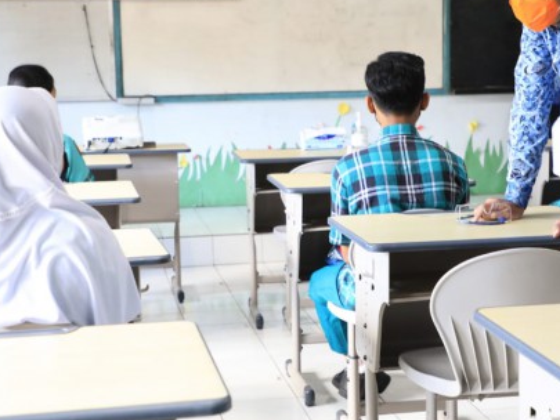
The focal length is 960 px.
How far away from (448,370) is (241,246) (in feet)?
12.7

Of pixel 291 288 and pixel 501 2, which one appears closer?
pixel 291 288

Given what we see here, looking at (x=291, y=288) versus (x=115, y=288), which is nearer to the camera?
(x=115, y=288)

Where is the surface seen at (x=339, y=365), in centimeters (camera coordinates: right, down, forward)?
(25, 65, 402)

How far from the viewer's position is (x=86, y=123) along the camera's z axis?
208 inches

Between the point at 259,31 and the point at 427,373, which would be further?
the point at 259,31

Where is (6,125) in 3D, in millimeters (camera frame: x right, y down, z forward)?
(-591, -184, 2096)

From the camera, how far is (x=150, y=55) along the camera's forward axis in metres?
6.87

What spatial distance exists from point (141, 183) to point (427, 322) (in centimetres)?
282

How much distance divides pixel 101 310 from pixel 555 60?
4.06 ft

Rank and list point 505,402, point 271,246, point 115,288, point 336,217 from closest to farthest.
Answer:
point 115,288 < point 336,217 < point 505,402 < point 271,246

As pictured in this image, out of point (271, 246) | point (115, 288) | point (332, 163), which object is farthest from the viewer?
point (271, 246)

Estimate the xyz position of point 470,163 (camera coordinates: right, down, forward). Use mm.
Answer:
(1488, -361, 7437)

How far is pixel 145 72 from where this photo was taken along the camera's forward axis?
6.87 m

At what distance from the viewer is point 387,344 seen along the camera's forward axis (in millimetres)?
2809

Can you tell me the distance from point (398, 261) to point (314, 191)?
3.02 ft

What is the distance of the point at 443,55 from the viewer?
7265 millimetres

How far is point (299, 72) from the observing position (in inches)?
279

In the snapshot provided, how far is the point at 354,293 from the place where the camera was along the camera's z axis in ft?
9.31

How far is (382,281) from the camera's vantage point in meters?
2.49

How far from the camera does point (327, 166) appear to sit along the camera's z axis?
4371mm

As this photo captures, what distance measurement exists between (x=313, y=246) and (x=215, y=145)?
3166mm

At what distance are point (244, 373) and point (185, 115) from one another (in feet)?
11.2
